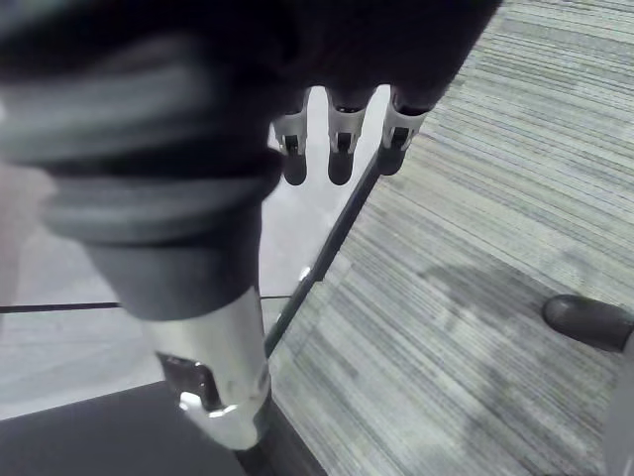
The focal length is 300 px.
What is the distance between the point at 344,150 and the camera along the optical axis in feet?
0.515

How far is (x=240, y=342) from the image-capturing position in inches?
2.68

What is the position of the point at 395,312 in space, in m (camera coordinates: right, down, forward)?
(0.183, 0.137, 0.621)

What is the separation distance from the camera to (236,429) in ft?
0.252

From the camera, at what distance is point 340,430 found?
655 mm

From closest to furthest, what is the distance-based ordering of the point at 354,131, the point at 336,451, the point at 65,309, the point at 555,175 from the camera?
the point at 354,131
the point at 65,309
the point at 555,175
the point at 336,451

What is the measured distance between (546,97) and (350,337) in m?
0.588

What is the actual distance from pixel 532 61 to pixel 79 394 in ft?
3.131

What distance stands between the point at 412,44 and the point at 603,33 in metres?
0.710

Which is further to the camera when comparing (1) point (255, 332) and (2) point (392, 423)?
(2) point (392, 423)

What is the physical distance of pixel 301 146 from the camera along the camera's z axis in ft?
0.495

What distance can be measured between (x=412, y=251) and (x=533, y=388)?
0.304 m

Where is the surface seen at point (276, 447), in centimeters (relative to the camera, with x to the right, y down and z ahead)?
(-7.4, 48.1, 71.3)

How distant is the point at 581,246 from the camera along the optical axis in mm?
476

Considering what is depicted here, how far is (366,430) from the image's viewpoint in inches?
24.53

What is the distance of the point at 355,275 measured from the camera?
684 millimetres

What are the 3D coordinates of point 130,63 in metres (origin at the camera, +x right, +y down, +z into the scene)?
(-0.022, -0.023, 0.037)

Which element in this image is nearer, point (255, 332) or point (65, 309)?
point (255, 332)

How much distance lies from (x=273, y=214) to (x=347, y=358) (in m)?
0.364

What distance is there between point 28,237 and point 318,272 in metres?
0.522

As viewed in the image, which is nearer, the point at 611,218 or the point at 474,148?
the point at 611,218

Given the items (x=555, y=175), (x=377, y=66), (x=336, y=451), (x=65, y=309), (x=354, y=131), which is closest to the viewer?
(x=377, y=66)

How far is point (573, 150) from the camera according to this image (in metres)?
0.493
